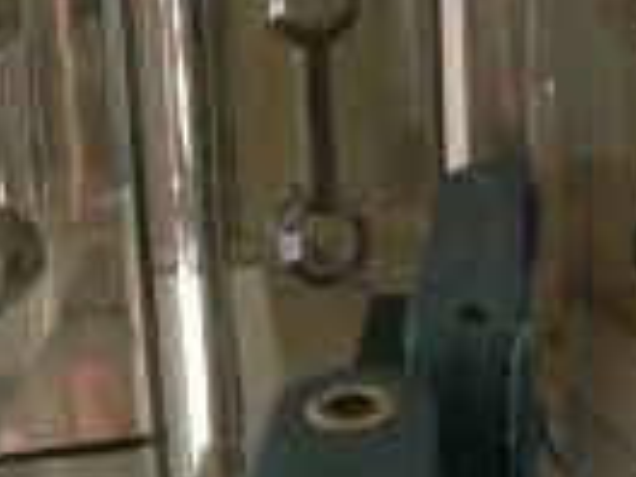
Prompt: What's the depth to the point at x=16, y=103, in millimeters? Digits only.
Response: 115

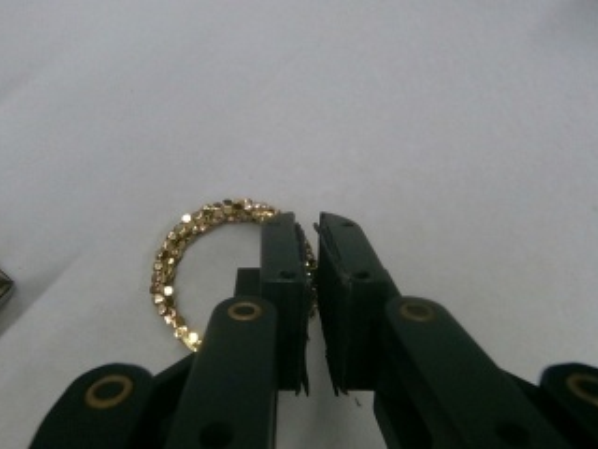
Prompt: What's the depth to the point at x=524, y=360, in millimeters? Digits only.
Response: 115

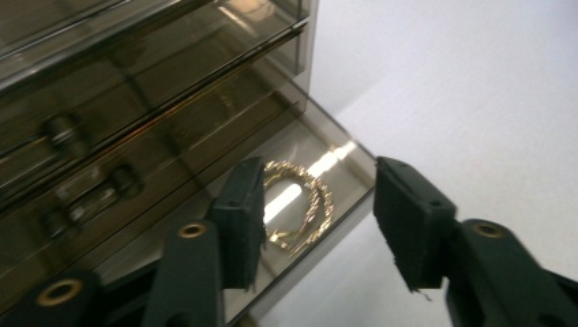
Prompt: What's the depth to the point at x=481, y=217, in millimeters? Digits only.
Response: 166

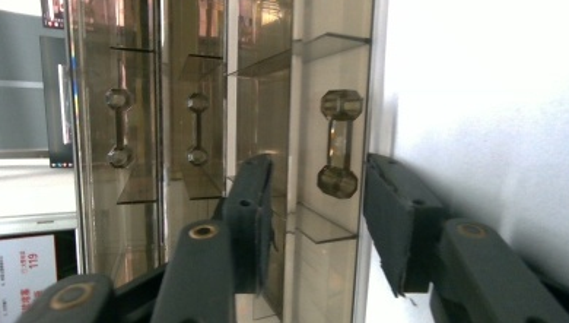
Prompt: What's the depth to the point at x=549, y=230, in millimeters? Digits only.
Response: 64

